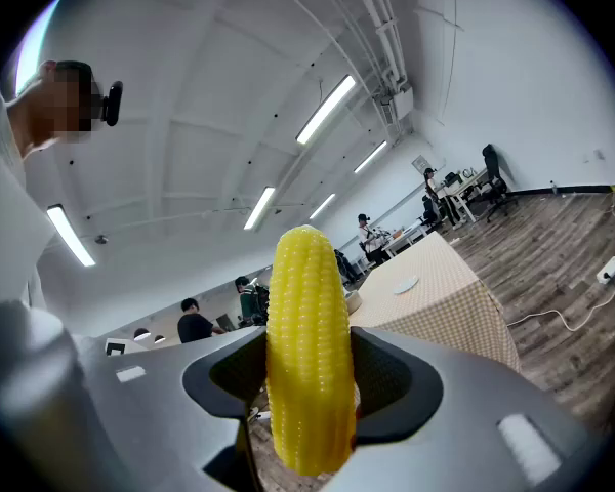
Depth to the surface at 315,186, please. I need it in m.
approx. 4.77 m
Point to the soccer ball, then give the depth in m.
no soccer ball visible
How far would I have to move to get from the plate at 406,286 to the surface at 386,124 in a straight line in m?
approx. 4.18 m
